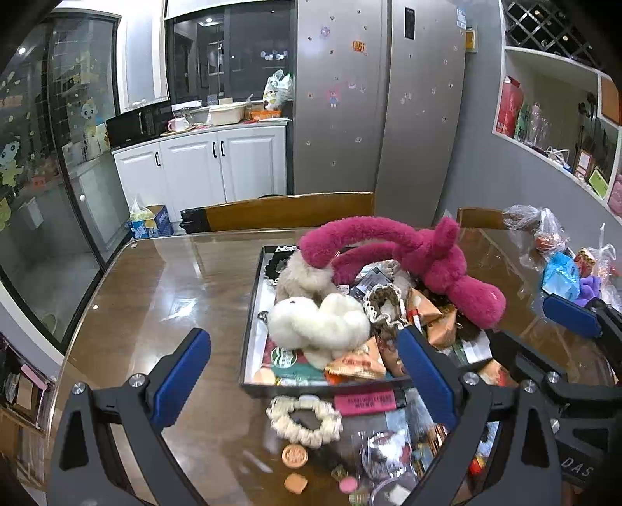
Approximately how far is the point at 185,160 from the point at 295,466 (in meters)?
1.720

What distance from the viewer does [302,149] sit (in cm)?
108.4

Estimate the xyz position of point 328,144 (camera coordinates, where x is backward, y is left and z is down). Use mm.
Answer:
(-1073, -117, -568)

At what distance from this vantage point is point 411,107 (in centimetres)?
93.3

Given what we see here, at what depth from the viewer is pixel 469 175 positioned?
103.5 cm

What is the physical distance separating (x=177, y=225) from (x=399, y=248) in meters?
1.863

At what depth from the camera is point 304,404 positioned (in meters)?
0.205

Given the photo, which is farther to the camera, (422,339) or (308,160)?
(308,160)

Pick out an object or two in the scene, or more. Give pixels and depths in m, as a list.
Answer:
- basin (228, 115): 1.323 m
- heaped tray (249, 350): 0.245 m
- microwave (134, 127): 1.144 m
- mug (174, 125): 1.315 m
- steel fridge (379, 117): 0.981 m

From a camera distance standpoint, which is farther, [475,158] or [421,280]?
[475,158]

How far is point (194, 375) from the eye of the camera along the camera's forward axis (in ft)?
0.296

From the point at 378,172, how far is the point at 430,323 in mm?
1101

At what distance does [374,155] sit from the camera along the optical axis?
112.1 cm

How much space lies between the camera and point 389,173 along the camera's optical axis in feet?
3.865

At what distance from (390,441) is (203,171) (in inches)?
67.68

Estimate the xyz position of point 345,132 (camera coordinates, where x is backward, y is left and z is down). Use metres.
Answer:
(-1.033, -0.196, -0.621)

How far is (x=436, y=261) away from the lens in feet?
0.812

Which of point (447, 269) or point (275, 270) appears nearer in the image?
point (447, 269)
